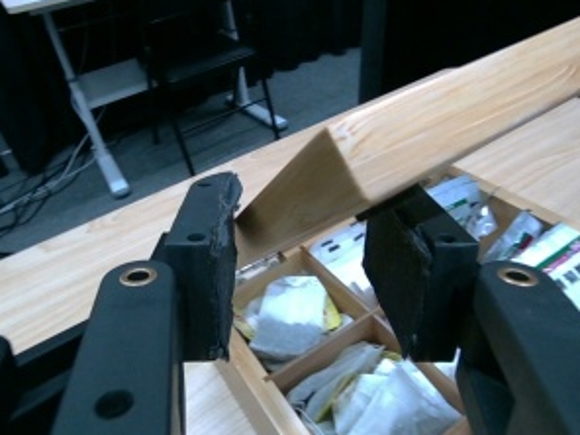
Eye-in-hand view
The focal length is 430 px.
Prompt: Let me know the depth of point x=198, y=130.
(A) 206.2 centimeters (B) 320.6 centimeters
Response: A

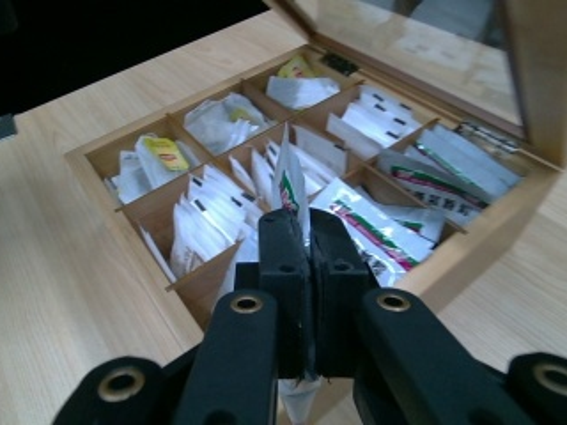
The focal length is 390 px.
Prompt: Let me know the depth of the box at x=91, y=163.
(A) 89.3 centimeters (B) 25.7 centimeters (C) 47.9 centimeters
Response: B

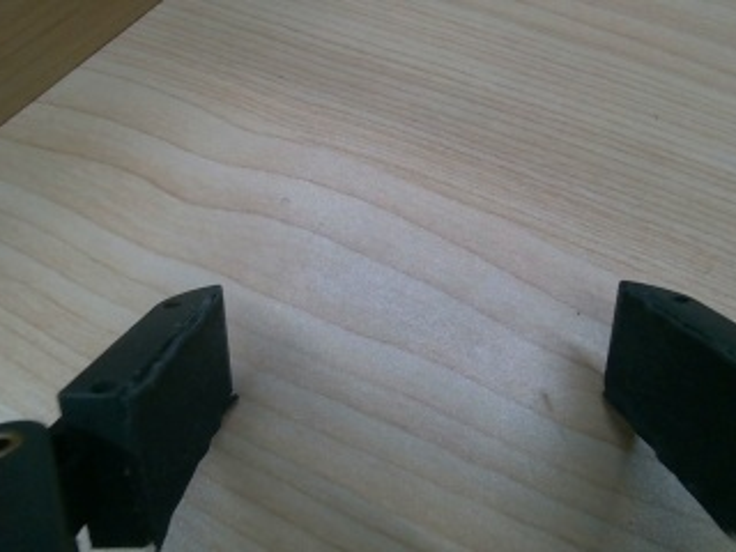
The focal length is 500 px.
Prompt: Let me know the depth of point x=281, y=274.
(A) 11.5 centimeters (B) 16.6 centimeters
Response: A

